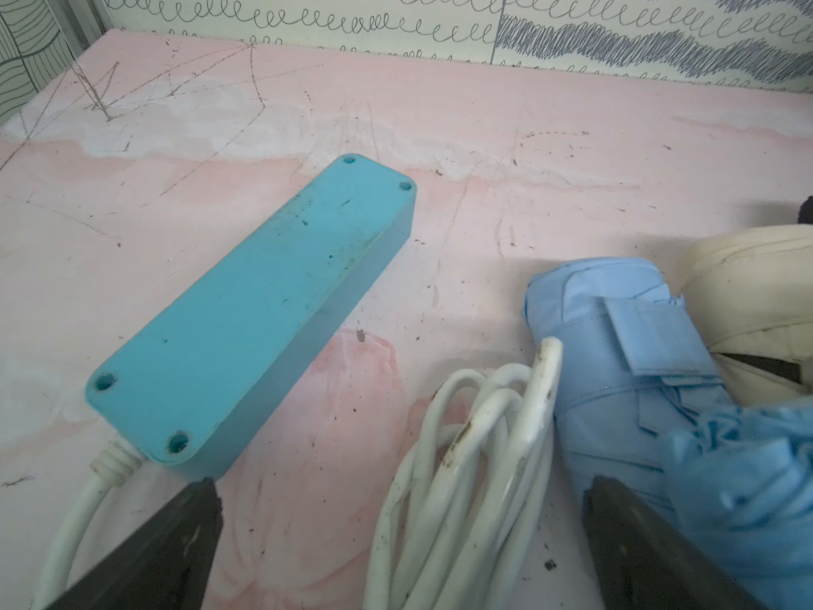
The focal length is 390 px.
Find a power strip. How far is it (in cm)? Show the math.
Pixel: (251, 317)
Edge pixels: (138, 449), (368, 158)
Span in the image = sqrt((368 - 138)**2 + (449 - 158)**2) = 371 px
Actual span ~ 15.2 cm
Depth = focal length * actual span / span in the image = 390 * 15.2 / 371 = 16.0 cm
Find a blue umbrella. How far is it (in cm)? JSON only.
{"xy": [630, 360], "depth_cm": 13.4}
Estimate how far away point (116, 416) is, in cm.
12.2
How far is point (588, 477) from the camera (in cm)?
13.3
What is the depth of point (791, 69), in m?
0.391
